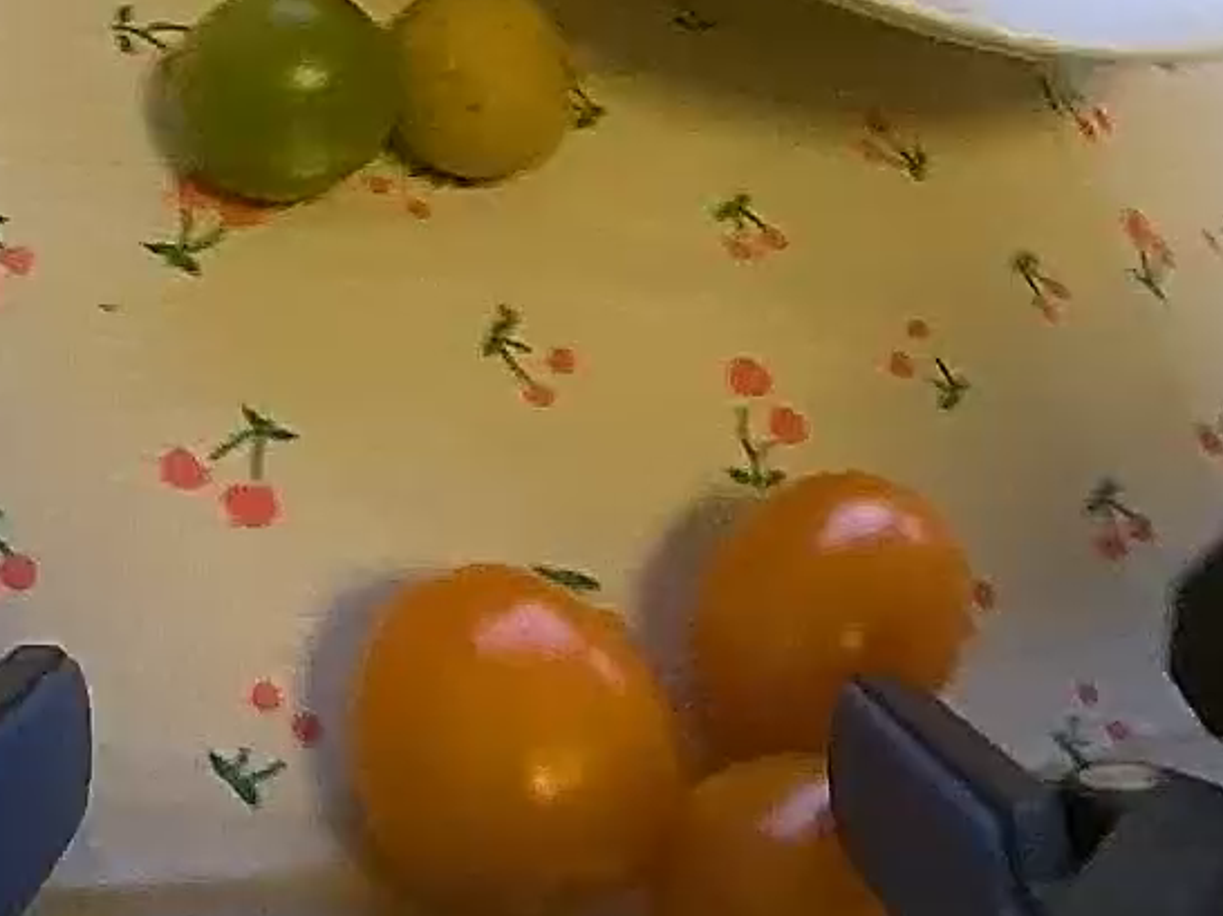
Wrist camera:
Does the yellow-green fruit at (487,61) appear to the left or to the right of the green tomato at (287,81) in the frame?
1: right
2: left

1: right

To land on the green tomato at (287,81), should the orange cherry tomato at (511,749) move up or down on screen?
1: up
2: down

1: up

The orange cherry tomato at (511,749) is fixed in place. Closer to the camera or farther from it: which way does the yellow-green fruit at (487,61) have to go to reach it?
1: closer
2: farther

1: closer

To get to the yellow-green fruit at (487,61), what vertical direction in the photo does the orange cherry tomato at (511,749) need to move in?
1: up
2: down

1: up

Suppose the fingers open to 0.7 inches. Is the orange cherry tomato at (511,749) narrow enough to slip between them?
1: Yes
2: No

2: No

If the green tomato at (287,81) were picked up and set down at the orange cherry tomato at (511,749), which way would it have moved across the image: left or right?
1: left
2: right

2: right

